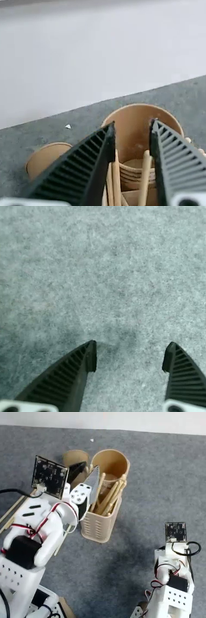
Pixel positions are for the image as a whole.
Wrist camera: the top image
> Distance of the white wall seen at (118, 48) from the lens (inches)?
18
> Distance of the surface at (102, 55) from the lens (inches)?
18
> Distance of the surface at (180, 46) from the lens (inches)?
20
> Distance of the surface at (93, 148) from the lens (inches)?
4
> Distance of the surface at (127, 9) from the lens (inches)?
17
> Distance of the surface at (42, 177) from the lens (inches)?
4
